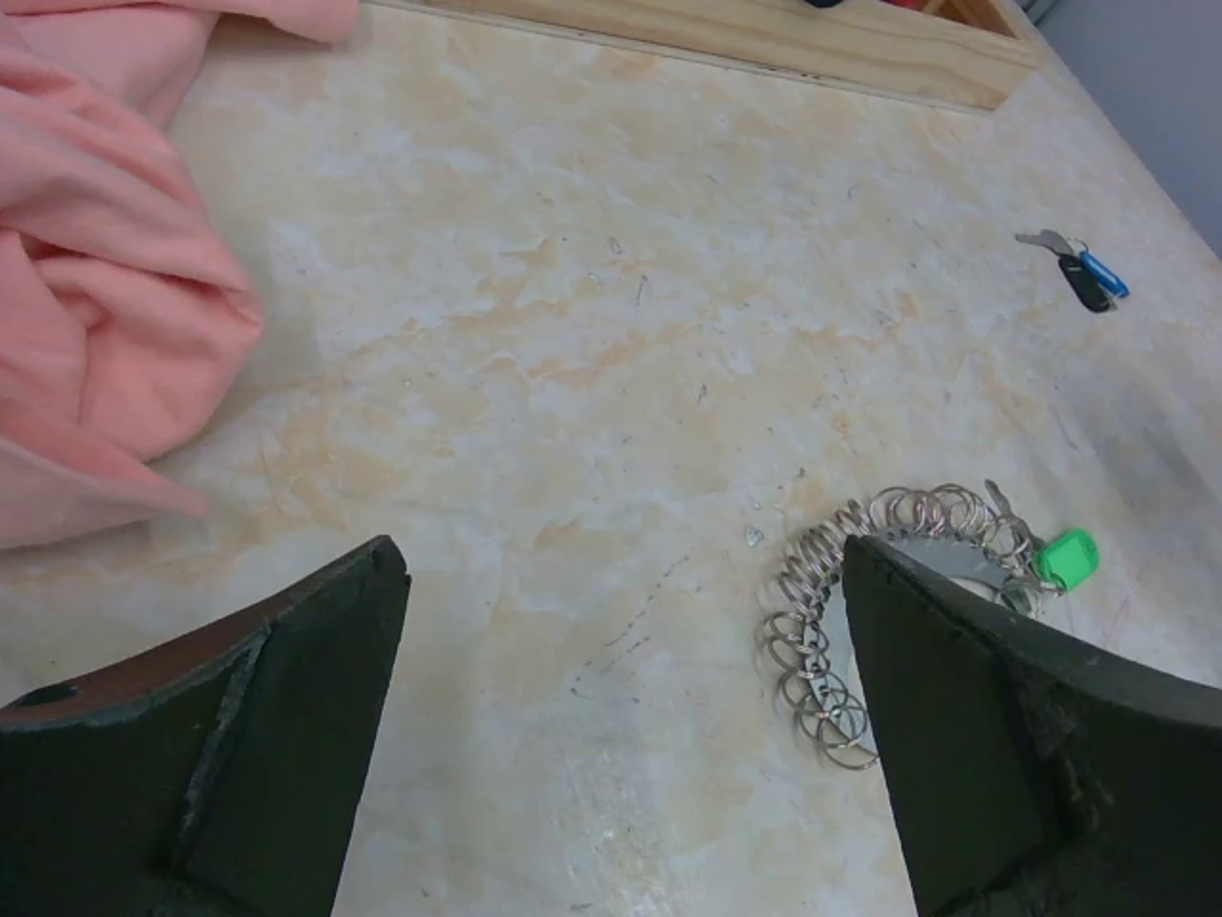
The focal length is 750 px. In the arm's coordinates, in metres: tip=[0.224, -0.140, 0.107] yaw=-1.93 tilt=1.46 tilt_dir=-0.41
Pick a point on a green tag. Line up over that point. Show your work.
Green tag: at (1066, 562)
Where the gripper would land: (508, 687)
Offset right in the image: about 0.262 m
Offset up in the image: about 0.088 m
Image right, in the arm's axes = (cos(yaw), sin(yaw)) = (cos(-1.93), sin(-1.93)) = (-0.352, -0.936)
Image up, in the arm's axes = (-sin(yaw), cos(yaw)) = (0.936, -0.352)
Move = offset right * image right + offset up * image up = 0.262 * (-0.352, -0.936) + 0.088 * (0.936, -0.352) = (-0.010, -0.276) m
Goal = tip + move = (0.224, -0.140) + (-0.010, -0.276) = (0.214, -0.416) m
Distance to move = sqrt((-0.010)^2 + (-0.276)^2) = 0.276 m
Lined up before moving (within 0.02 m)? 0.276 >= 0.02, so no
